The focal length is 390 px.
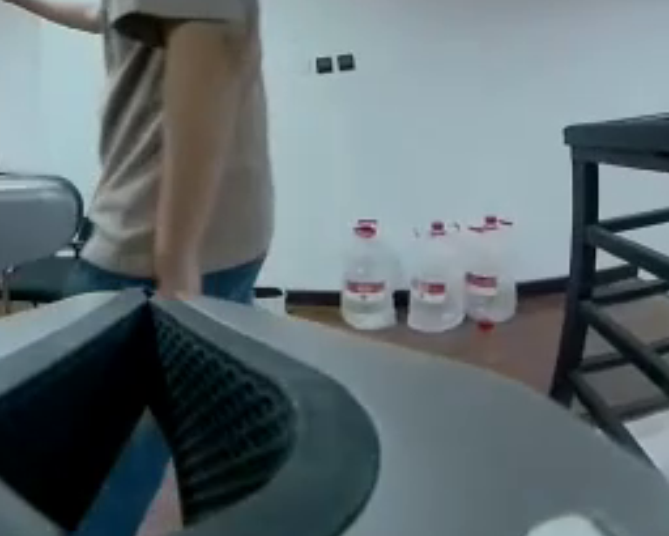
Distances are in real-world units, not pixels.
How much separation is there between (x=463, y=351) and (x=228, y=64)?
172.8 cm

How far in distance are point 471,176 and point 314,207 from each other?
0.743m

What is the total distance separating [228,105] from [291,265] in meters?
1.697

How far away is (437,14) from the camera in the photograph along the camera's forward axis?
1.682 meters

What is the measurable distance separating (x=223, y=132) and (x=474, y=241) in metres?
1.784

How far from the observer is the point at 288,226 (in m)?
2.001

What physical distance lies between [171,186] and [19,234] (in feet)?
1.055

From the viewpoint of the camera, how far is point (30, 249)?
96 millimetres

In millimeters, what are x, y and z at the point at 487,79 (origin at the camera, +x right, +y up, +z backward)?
(755, 785, -1799)

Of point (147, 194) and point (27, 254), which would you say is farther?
point (147, 194)

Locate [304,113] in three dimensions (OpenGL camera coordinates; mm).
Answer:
(-109, 703, -1813)

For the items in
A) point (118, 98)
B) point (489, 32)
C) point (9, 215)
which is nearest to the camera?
point (9, 215)

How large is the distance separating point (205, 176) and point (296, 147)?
154.0 cm

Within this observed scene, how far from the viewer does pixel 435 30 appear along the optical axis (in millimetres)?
1709

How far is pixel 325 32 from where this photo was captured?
5.525ft

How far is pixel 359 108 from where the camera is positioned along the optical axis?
1.820 m

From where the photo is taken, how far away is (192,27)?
1.110ft

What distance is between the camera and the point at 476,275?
2.027 meters

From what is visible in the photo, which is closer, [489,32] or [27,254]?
[27,254]

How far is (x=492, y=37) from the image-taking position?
5.687 feet

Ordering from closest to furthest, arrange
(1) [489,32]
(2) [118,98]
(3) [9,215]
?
(3) [9,215], (2) [118,98], (1) [489,32]

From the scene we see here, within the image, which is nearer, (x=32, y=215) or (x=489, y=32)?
(x=32, y=215)

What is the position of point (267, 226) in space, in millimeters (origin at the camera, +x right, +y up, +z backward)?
(-91, 56, -575)
